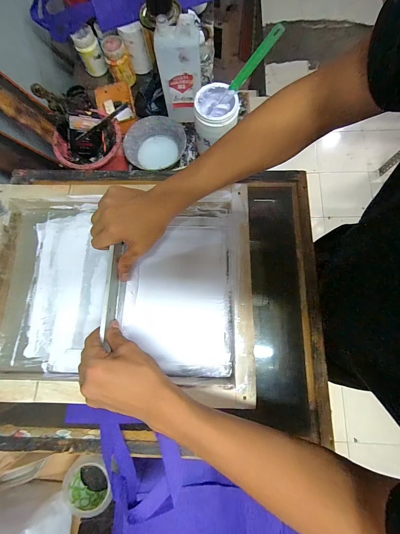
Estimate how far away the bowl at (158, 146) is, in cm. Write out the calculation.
Endpoints: (122, 143), (186, 143)
True span ≈ 17.3 cm
Span in pixels = 186 − 122 = 64 px
Focal length ≈ 230 px
Distance = focal length × true span / span in pixels = 230 × 17.3 / 64 = 62.2 cm
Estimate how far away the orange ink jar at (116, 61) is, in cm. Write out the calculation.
Endpoints: (108, 35), (130, 87)
True span ≈ 16.5 cm
Span in pixels = √((130 − 108)² + (87 − 35)²) = 56 px
Distance = focal length × true span / span in pixels = 230 × 16.5 / 56 = 67.8 cm
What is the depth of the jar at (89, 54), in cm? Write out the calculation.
Endpoints: (79, 29), (102, 76)
True span ≈ 15.5 cm
Span in pixels = √((102 − 79)² + (76 − 29)²) = 52 px
Distance = focal length × true span / span in pixels = 230 × 15.5 / 52 = 68.6 cm
